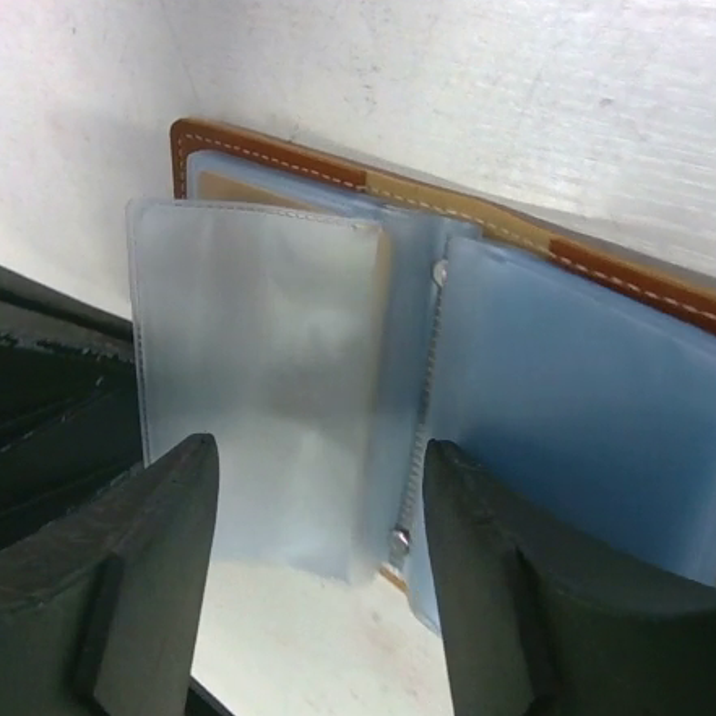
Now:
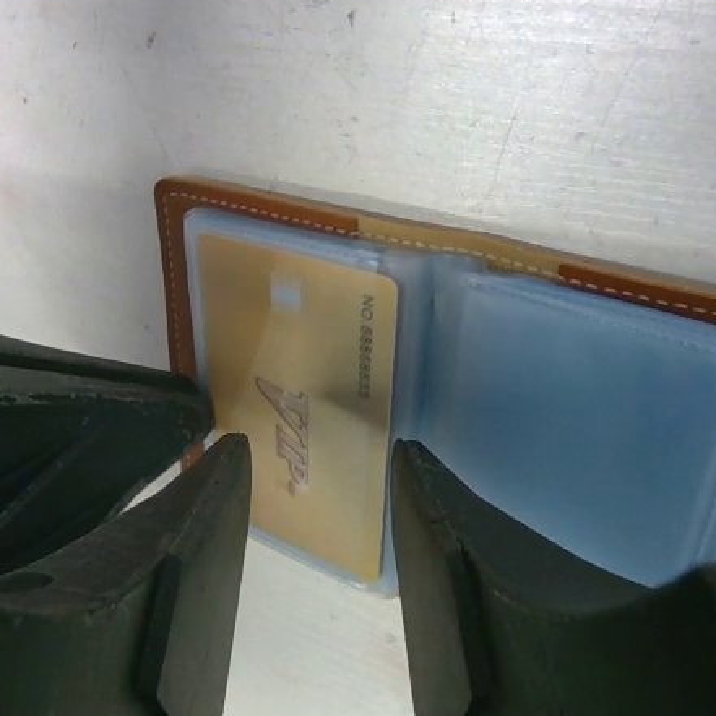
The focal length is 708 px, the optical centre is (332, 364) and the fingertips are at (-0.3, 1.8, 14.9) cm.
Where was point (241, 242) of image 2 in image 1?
[238, 182]
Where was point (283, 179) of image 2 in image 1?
[302, 130]
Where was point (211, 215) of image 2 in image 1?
[219, 157]
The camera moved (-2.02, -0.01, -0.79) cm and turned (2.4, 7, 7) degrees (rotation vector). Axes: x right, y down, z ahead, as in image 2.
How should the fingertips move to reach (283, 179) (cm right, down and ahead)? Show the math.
In image 1: (302, 130)
Lens distortion: small
Corrected for the turn = (302, 130) rotated by (-2.4, -7, -7) degrees = (189, 170)
Disparity in x = 189 - 283 = -94 px
Pixels from centre = 189 - 332 = -143 px
Depth = (focal length * move right - pixels from centre * move ahead) / disparity = (708 * (-2.02) - (-143) * (-0.79)) / (-94) = (-1430.16 - 112.97) / (-94) = -1543.13 / (-94) = 16.4 cm
Right of the camera = (x - centre x) * depth / focal length = (283 - 332) * 16.4 / 708 = -1.1 cm
Down from the camera = (y - centre y) * depth / focal length = (179 - 364) * 16.4 / 708 = -4.3 cm
From the fingertips = (right, down, depth) - fingertips = (-1.1, -4.3, 16.4) - (-0.3, 1.8, 14.9) = (-0.8, -6.1, 1.5) cm
Between the fingers? no
